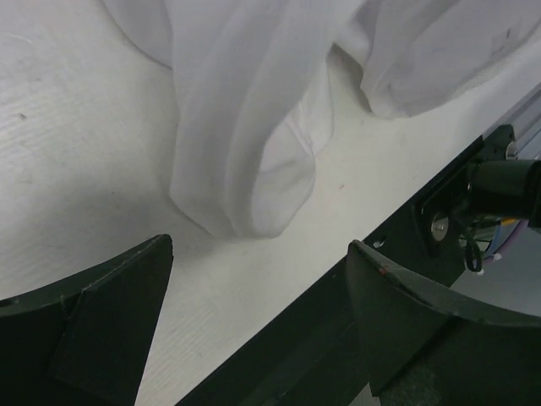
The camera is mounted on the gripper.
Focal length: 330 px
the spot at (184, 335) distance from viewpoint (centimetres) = 21.9
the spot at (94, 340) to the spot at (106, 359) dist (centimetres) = 1.1
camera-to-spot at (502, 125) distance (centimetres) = 40.4
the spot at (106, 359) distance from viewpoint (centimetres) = 9.2
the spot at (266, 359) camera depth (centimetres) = 25.4
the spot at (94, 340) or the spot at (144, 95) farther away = spot at (144, 95)
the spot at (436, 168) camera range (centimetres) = 34.5
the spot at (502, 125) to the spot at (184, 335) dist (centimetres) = 43.2
